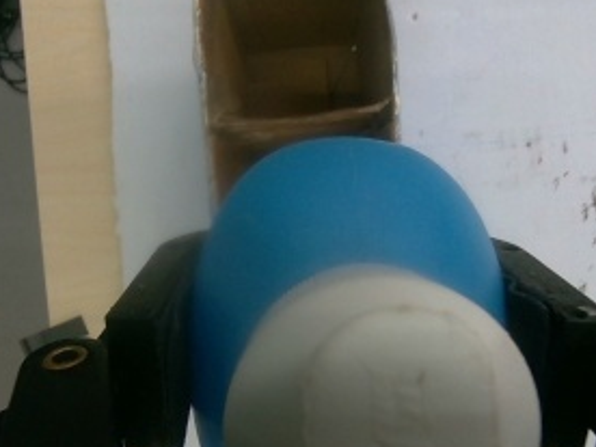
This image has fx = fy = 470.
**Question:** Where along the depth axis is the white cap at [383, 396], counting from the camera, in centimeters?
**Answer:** Estimated at 5.6 cm.

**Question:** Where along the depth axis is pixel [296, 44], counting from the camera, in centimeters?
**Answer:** Estimated at 40.1 cm.

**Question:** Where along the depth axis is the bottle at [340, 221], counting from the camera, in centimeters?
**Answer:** Estimated at 8.1 cm.

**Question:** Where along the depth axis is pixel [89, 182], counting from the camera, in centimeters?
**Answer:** Estimated at 44.0 cm.

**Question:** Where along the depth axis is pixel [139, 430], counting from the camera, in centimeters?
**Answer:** Estimated at 7.8 cm.

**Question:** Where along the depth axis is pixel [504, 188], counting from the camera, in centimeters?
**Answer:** Estimated at 41.6 cm.

